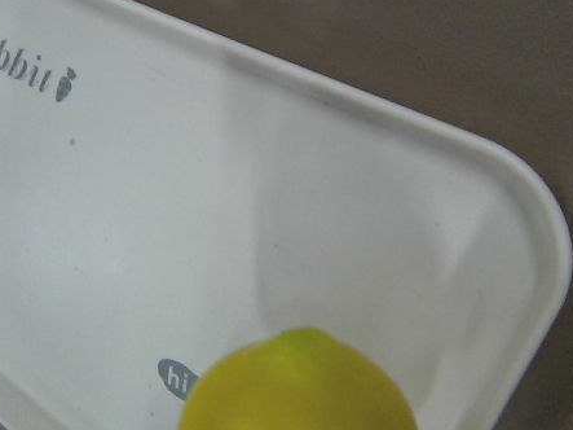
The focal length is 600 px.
Which is nearer to the camera, would you say: the point at column 423, row 404 or the yellow lemon located at column 299, row 417?
yellow lemon located at column 299, row 417
Which is nearer to the camera, would you say: the point at column 396, row 180 or the point at column 57, row 323?
point at column 396, row 180
Which is nearer to the camera, would you say: the point at column 435, row 358 or the point at column 57, row 88?
point at column 435, row 358
